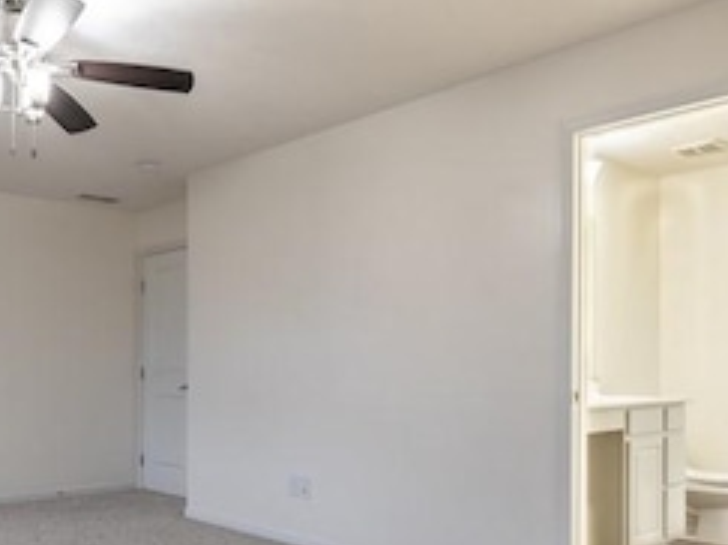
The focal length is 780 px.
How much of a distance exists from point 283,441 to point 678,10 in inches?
114

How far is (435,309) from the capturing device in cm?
395

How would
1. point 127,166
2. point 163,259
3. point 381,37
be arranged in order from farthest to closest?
point 163,259, point 127,166, point 381,37

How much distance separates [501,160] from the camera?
12.5 feet

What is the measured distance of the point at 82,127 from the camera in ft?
10.1

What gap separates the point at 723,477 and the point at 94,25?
14.3 ft

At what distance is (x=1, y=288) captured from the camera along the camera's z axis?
222 inches

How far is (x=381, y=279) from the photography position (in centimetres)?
421

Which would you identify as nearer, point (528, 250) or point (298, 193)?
point (528, 250)

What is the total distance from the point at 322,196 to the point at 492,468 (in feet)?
5.95

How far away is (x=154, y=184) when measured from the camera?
5.64 m

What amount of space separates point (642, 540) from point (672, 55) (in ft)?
8.29

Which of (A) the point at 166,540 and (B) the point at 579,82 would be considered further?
(A) the point at 166,540

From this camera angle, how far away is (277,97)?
4.00 m

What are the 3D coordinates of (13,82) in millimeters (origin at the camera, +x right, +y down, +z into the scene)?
(-1388, -745, 2947)

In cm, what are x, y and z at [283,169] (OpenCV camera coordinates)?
(-53, -61, 479)

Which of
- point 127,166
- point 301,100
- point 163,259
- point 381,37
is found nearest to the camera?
point 381,37

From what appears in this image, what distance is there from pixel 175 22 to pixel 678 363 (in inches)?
163

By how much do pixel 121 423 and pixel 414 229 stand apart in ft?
11.5

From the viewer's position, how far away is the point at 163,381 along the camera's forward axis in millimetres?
6259

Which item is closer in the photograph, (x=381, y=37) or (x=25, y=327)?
(x=381, y=37)

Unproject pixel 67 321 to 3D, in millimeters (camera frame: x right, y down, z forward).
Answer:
(-2435, 403, 6020)

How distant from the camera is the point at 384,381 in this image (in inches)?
163
